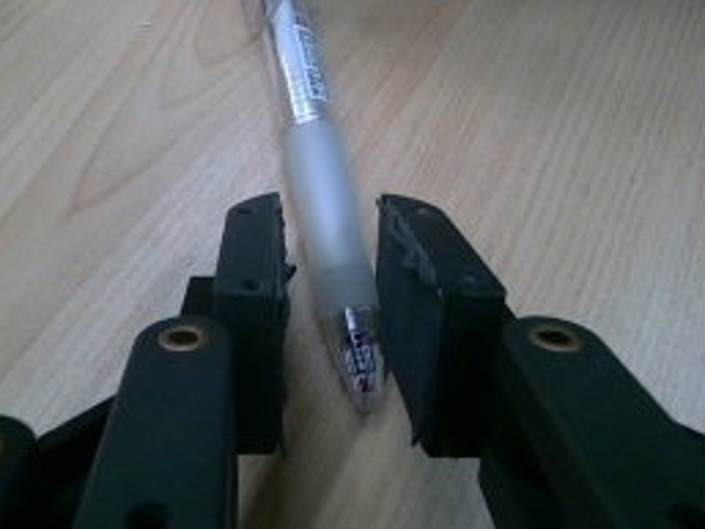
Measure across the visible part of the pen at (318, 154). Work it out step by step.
Physical size ≈ 1.1 cm
Endpoints: (286, 162), (342, 149)
Size in the image = √((342 - 286)² + (162 - 149)²) = 57 px
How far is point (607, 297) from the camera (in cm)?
11.2
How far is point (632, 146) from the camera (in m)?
0.128
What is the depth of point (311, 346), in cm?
10.8
